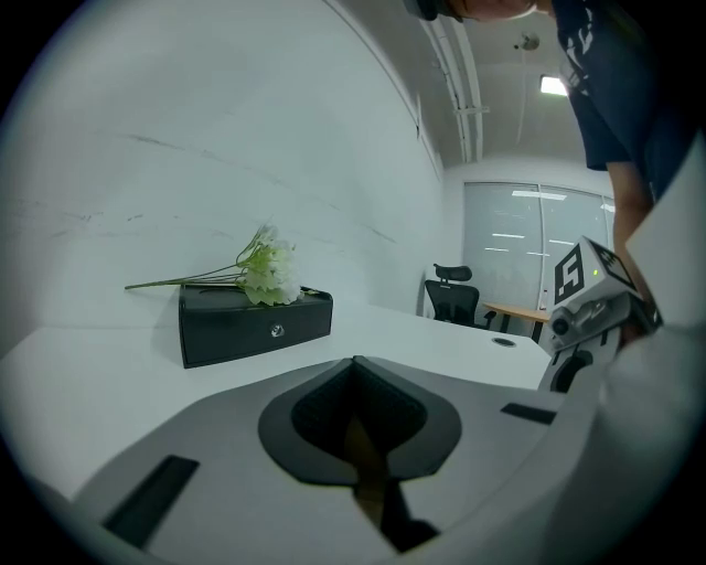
Depth-wise, which is further back, point (377, 240) or point (247, 198)?
Answer:
point (377, 240)
Depth-wise, which is further back, point (475, 212) or point (431, 216)?
Answer:
point (475, 212)
Depth-wise, which is further back, point (468, 203) or point (310, 313)?
Answer:
point (468, 203)
For this image, determine the depth of point (429, 281). Report lengths in feet.
Answer:
4.8 ft
